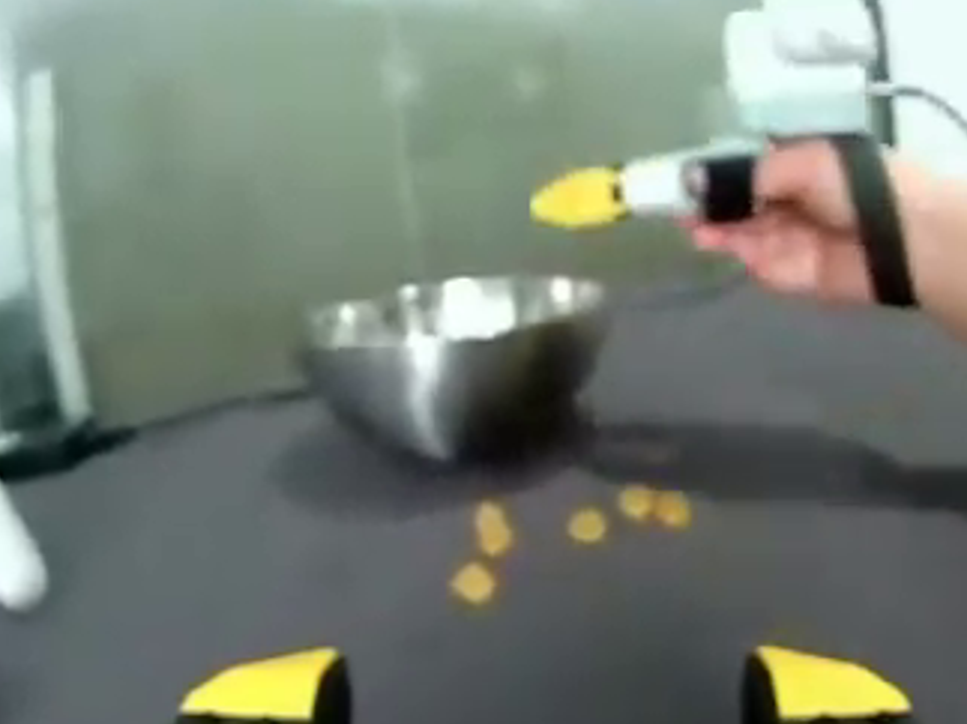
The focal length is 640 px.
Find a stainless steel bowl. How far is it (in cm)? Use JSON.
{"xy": [459, 369], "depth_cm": 30.3}
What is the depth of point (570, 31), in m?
0.812
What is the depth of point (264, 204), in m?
0.631
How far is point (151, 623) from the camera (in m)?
0.214
